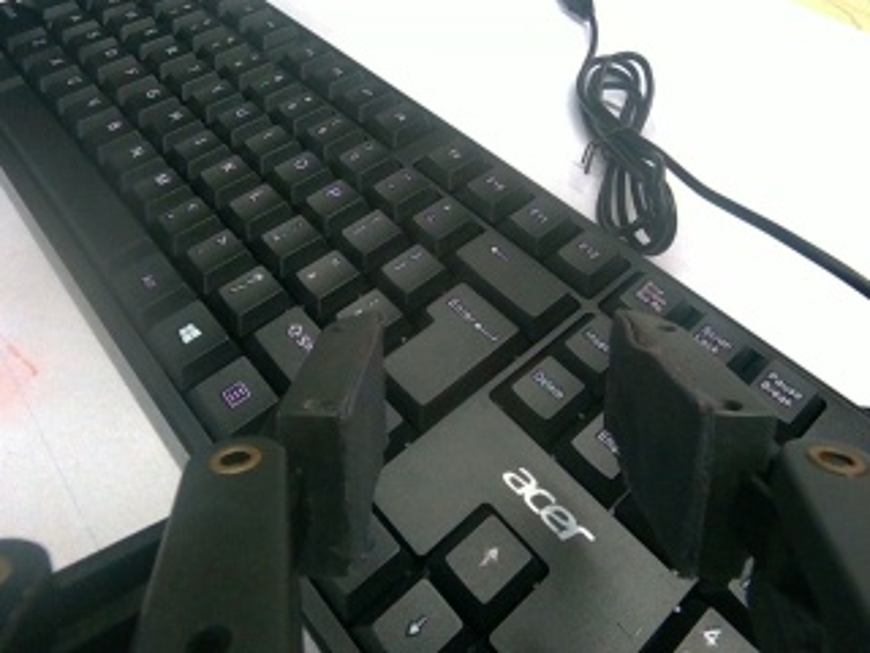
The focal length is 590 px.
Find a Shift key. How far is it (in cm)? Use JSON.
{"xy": [455, 355], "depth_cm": 14.7}
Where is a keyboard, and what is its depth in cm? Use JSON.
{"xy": [259, 199], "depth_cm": 18.1}
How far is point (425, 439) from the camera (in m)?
0.138
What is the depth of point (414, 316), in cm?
15.9
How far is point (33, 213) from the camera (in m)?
0.188
